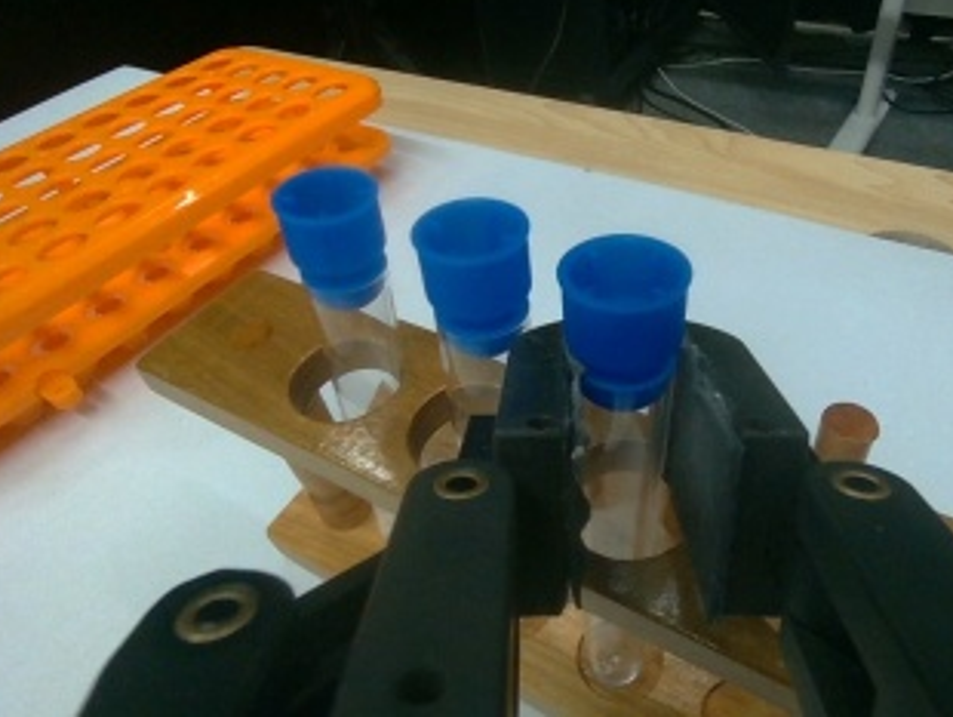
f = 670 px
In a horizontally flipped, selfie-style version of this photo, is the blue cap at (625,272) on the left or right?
Left.
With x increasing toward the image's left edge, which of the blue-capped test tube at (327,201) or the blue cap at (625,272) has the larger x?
The blue-capped test tube.
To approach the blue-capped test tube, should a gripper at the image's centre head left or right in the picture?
Left.
